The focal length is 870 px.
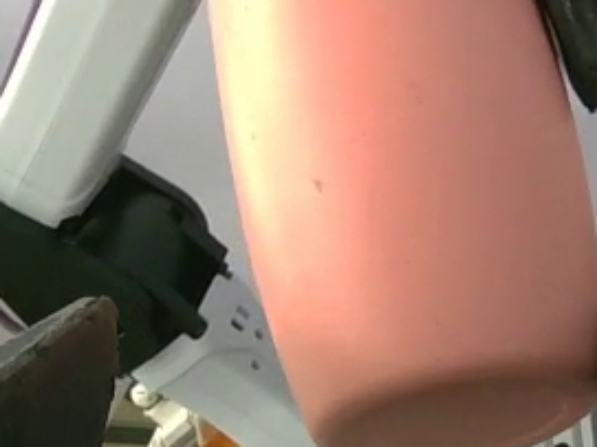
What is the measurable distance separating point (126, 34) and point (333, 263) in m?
0.231

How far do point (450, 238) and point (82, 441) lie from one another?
0.065 m

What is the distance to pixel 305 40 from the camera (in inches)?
6.23

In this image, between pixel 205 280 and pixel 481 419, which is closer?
pixel 481 419

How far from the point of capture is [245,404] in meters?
0.457

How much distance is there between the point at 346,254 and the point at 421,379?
24 millimetres

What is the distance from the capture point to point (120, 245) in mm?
420

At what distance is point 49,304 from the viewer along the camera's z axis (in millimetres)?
419

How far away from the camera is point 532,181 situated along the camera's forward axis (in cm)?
14.4

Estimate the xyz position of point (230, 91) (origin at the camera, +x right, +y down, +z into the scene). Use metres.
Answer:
(-0.013, -0.026, 0.173)

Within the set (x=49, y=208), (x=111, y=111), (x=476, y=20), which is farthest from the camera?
(x=49, y=208)

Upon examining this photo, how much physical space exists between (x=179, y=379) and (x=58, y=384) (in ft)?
1.085

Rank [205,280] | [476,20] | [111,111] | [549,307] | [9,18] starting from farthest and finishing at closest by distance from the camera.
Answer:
[9,18], [205,280], [111,111], [476,20], [549,307]

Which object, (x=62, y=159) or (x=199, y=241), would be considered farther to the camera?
(x=199, y=241)

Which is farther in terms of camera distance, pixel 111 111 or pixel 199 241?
pixel 199 241

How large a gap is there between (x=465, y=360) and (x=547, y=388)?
0.052ft

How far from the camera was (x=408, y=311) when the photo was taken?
0.444 ft

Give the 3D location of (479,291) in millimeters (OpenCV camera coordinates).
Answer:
(28, 11, 134)

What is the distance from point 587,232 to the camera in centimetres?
14.8

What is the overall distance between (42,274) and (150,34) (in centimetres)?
13.3

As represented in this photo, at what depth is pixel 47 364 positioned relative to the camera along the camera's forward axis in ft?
0.395

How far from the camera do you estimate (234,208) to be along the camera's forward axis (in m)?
0.807

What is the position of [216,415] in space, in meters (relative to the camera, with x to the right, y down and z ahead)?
(-0.042, 0.101, 0.462)
